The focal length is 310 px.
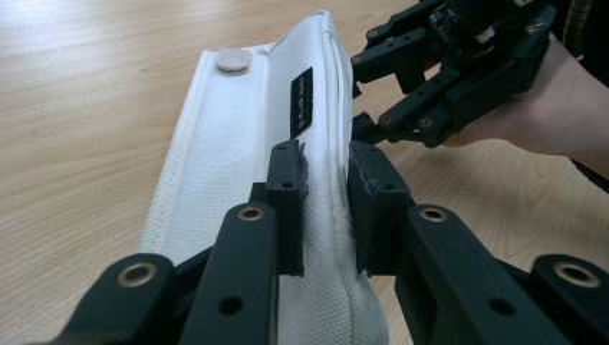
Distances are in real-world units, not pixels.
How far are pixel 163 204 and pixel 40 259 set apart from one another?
0.06 m

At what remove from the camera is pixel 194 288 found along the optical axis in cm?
7.0

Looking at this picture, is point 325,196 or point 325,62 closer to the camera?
point 325,196

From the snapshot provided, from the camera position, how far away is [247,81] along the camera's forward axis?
24.0 centimetres

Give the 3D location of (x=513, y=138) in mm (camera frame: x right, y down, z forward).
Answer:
(134, -22, 198)

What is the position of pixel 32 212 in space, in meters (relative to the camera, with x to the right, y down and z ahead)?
(-0.139, 0.020, 0.158)

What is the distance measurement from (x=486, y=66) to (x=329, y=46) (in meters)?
0.08

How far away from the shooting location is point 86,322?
0.158 ft

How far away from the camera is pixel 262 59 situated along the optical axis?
254 mm

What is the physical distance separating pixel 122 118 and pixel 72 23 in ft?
0.37

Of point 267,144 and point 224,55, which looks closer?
point 267,144

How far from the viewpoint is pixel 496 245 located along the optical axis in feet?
0.77

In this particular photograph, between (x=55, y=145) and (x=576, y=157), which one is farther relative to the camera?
(x=576, y=157)

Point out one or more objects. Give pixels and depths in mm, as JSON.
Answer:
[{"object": "white fabric", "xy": [237, 144], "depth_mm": 204}]

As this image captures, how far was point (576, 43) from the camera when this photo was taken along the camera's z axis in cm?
17.7

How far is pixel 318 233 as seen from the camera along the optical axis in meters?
0.10

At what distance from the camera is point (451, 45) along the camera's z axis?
0.557 feet

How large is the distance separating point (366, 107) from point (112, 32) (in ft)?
0.75
